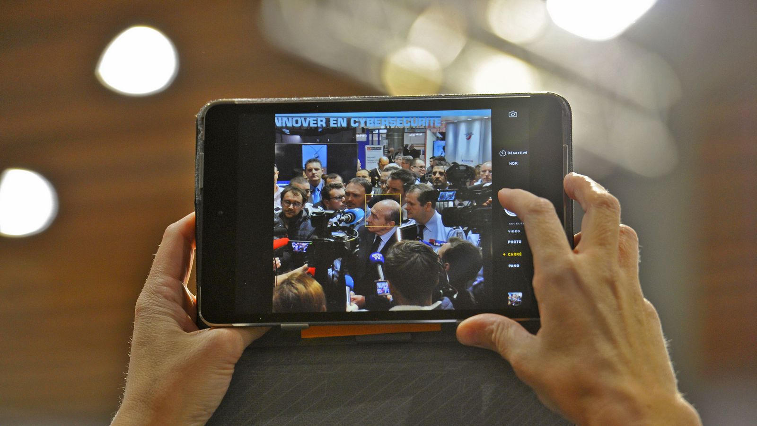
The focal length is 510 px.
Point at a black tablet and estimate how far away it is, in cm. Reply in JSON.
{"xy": [373, 205], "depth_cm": 27.5}
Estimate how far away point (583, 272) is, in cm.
23.5
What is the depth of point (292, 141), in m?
0.278
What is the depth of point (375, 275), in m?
0.275
